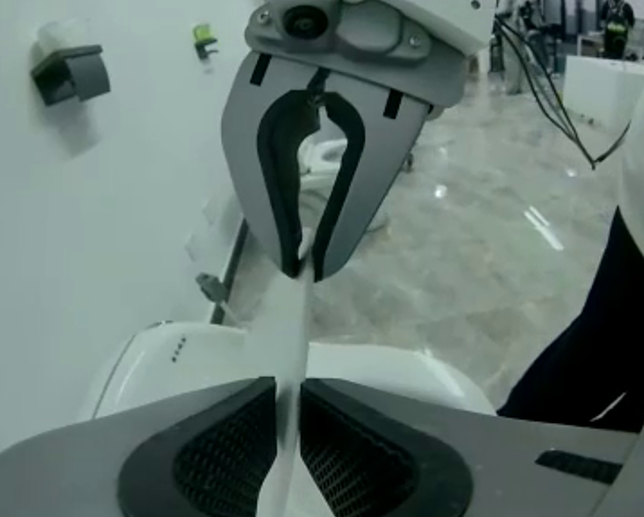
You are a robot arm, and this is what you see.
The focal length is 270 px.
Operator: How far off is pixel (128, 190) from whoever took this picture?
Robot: In this image, the depth of pixel (128, 190) is roughly 682 mm.
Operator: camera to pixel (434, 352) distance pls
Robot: The depth of pixel (434, 352) is 893 mm.
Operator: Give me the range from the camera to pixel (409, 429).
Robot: Looking through the camera, pixel (409, 429) is about 71 mm away.
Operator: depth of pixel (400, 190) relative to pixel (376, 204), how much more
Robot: The difference in camera distance, pixel (400, 190) minus pixel (376, 204), is 1499 mm.
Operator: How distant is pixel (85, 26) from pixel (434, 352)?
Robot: The real-world distance between pixel (434, 352) and pixel (85, 26) is approximately 1406 mm.
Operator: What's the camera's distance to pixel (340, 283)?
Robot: The distance from the camera to pixel (340, 283) is 1172 mm.
